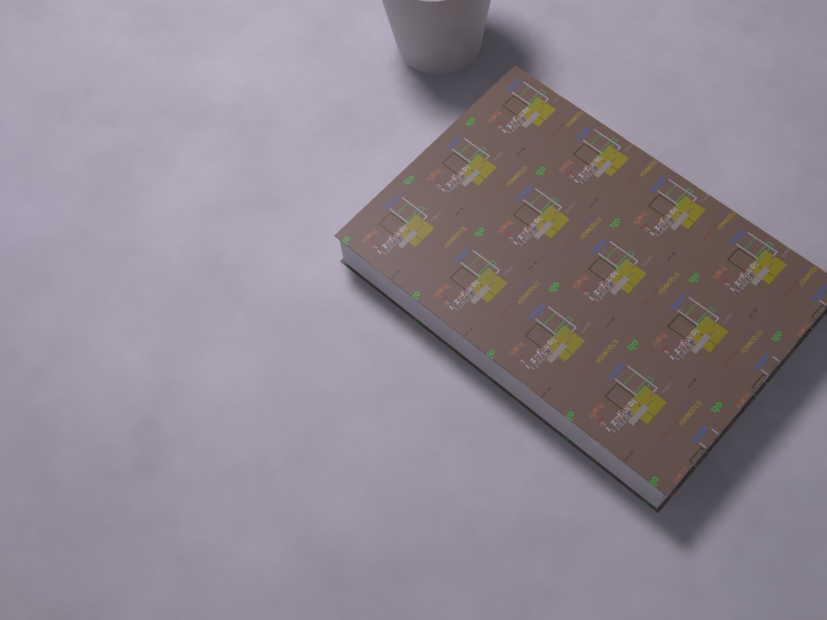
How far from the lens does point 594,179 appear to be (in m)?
0.717

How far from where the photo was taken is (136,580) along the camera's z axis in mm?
652

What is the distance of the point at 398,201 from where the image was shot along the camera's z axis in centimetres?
71.7

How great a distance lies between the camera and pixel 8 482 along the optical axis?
682 mm

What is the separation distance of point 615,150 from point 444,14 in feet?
0.440

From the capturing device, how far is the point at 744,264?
2.248 ft

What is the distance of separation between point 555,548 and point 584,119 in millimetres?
265

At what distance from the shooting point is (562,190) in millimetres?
715

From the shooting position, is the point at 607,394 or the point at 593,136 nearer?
the point at 607,394

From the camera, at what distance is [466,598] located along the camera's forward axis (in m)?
0.638

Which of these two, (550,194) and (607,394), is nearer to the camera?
(607,394)

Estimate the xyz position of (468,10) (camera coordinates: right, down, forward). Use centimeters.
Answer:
(3.4, -18.5, 73.8)

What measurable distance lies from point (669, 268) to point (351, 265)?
19.2 cm

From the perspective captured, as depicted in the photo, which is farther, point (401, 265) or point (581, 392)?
point (401, 265)

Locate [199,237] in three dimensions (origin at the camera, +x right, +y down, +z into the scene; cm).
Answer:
(-13.5, -4.6, 75.1)

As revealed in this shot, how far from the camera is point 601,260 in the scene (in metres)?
0.691

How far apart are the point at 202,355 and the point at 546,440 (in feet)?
0.691
